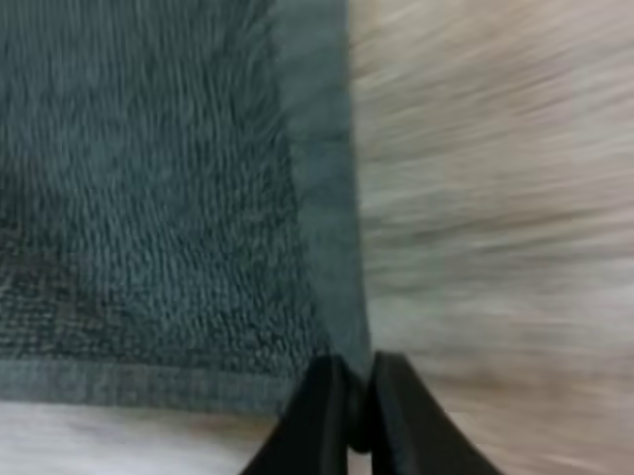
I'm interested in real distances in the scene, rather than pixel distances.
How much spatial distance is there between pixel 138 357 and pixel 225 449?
0.03m

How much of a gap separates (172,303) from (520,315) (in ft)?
0.24

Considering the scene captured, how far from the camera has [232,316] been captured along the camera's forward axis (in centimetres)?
13.3

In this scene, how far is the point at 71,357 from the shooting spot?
0.14 m

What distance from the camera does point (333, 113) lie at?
0.390ft

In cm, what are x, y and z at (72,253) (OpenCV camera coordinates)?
(-5.5, 0.4, 13.8)

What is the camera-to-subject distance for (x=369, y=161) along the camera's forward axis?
120 millimetres

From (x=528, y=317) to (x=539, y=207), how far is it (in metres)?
0.02

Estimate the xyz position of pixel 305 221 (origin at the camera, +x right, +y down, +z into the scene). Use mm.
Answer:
(-2, -3, 124)

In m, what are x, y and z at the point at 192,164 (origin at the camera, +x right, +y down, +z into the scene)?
(-0.026, -0.015, 0.127)

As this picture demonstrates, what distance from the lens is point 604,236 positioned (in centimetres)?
11.9

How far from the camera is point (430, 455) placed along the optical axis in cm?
6.8

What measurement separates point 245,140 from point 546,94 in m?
0.06

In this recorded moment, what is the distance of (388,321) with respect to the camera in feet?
0.42

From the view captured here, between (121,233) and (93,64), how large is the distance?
3.6 cm

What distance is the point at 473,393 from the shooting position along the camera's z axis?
0.421 ft

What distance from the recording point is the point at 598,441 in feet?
0.40

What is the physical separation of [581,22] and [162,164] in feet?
0.28
